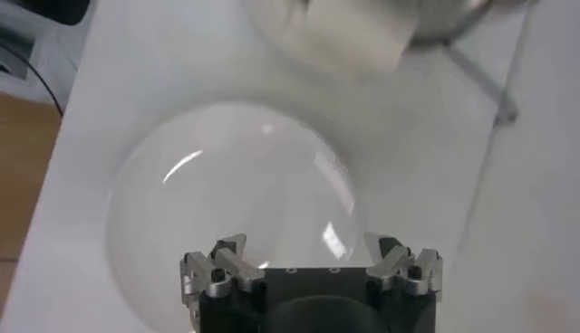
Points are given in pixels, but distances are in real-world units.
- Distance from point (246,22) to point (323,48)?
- 0.166 m
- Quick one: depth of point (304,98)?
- 0.406 m
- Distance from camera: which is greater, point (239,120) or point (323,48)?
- Point (239,120)
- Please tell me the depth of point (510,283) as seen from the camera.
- 0.508 m
